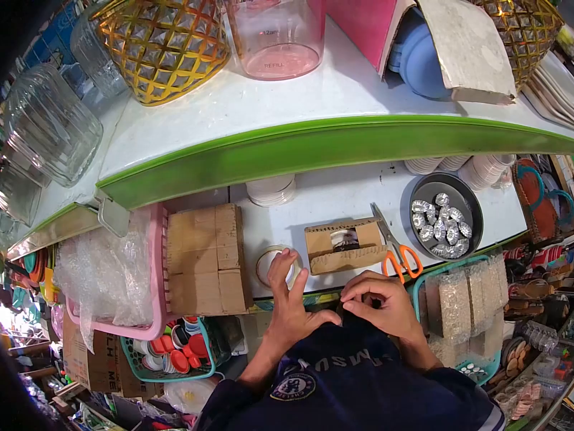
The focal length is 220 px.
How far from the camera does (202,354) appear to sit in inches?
24.34

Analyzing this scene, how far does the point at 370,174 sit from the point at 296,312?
365 mm

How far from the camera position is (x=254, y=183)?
0.44 metres

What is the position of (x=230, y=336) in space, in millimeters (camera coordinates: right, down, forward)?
(-266, 539, 860)

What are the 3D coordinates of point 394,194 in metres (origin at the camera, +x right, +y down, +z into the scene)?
(0.247, -0.049, 0.464)

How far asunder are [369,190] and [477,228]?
318 millimetres

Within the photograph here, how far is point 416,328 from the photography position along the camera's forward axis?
24.5 centimetres

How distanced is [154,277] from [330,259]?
0.990ft

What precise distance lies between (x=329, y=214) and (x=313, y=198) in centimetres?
5.0

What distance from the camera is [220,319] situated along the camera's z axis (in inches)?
34.74

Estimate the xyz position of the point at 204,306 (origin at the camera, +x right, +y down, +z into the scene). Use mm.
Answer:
(-156, 164, 360)

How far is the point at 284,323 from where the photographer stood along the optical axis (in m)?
0.29

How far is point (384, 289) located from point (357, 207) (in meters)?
0.24

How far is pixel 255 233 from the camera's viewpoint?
47.5 centimetres

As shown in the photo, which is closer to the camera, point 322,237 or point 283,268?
point 283,268

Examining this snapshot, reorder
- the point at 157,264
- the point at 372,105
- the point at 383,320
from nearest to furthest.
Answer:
the point at 372,105 < the point at 383,320 < the point at 157,264

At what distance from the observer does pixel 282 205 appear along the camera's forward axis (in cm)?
48.8

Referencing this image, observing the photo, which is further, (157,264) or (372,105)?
(157,264)

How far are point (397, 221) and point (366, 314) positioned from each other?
0.864ft

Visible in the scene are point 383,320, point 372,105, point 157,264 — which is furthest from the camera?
point 157,264

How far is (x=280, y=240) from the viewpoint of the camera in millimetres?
462

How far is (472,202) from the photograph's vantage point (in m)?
0.42
